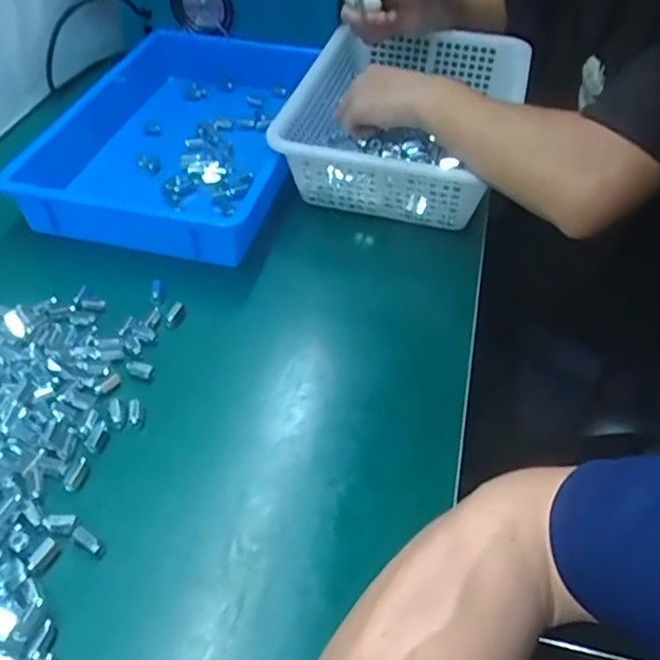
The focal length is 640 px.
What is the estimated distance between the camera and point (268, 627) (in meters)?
0.39

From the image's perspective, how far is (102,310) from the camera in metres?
0.56

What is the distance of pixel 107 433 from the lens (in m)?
0.48

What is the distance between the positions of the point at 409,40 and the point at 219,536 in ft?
2.04

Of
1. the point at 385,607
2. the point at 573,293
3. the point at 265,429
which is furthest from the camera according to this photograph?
the point at 573,293

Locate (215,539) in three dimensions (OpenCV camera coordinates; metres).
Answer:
(-0.076, 0.139, 0.425)

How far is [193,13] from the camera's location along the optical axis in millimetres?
801

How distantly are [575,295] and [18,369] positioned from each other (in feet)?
1.98

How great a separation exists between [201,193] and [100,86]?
212 millimetres

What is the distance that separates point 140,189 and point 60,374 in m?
0.24

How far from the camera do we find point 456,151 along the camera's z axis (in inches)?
26.22

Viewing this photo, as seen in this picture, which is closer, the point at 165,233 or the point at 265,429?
the point at 265,429

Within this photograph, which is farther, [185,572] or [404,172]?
[404,172]

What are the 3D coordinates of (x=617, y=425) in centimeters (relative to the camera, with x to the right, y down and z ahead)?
(29.1, 9.7, 64.9)

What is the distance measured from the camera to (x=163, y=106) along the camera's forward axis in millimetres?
788

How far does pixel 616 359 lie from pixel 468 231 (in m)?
0.37

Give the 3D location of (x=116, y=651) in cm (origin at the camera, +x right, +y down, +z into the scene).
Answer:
(-12.7, 19.0, 37.9)

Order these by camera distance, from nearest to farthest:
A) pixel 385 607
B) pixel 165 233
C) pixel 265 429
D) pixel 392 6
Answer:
pixel 385 607 < pixel 265 429 < pixel 165 233 < pixel 392 6

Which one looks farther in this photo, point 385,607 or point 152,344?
point 152,344

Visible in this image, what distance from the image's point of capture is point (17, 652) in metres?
0.36

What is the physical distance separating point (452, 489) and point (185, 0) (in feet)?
2.22

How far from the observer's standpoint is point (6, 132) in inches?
30.07

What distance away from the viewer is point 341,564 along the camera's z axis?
413 mm
